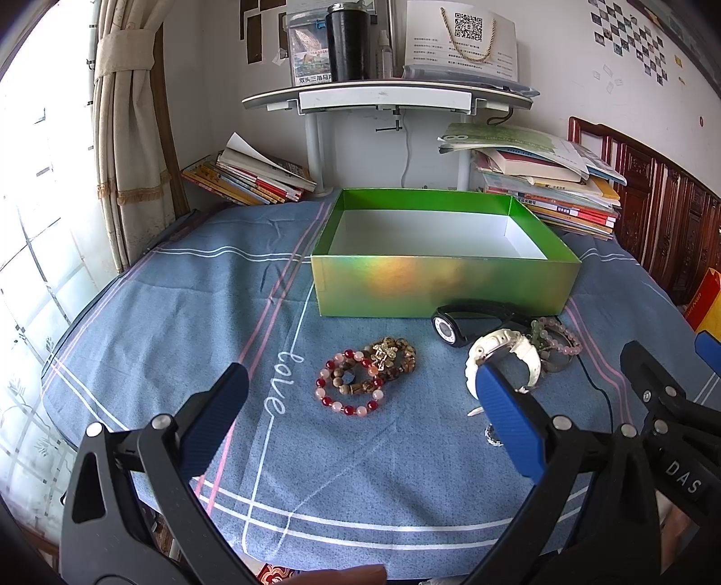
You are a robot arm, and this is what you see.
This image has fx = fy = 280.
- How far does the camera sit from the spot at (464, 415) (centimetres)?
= 18.6
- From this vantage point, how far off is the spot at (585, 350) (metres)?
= 0.215
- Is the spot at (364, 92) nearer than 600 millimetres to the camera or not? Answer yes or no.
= Yes.
